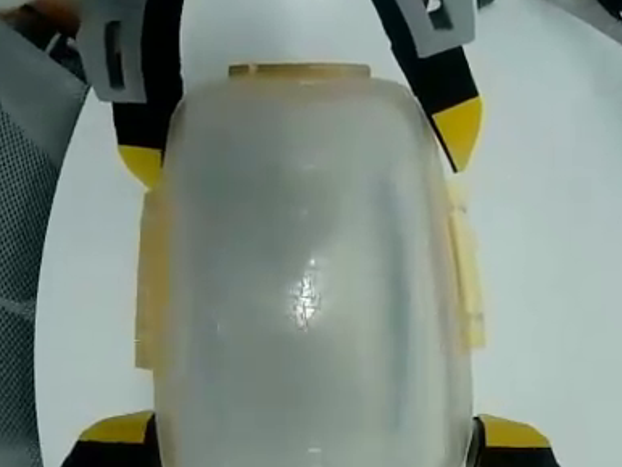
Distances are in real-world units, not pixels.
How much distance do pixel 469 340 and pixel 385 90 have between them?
0.105m

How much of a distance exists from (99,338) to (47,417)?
72mm

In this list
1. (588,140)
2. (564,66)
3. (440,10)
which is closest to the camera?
(440,10)

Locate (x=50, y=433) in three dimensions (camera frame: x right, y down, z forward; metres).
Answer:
(-0.165, 0.123, 0.138)

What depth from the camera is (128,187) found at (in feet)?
0.631

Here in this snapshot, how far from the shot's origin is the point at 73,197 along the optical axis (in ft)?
0.617

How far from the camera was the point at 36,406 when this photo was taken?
14.3cm

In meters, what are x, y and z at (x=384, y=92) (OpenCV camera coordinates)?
(0.031, -0.061, 0.134)

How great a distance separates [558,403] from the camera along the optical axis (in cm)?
16.3

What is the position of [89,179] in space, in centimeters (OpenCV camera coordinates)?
(-15.0, -3.9, 19.3)

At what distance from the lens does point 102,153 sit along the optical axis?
199mm

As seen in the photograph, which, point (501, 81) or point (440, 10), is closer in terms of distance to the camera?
point (440, 10)

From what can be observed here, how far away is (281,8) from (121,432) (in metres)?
0.318

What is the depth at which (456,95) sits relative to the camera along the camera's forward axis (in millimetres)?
104

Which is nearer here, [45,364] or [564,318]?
[45,364]

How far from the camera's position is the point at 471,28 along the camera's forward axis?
0.082m

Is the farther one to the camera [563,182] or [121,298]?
[563,182]

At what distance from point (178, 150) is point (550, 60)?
15.33 inches

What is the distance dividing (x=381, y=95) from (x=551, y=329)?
185 mm

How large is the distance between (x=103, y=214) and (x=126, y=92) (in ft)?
0.365

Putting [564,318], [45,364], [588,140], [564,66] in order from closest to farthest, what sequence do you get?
[45,364]
[564,318]
[588,140]
[564,66]

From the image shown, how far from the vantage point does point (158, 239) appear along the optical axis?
109 millimetres

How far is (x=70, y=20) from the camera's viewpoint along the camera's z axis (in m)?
0.077
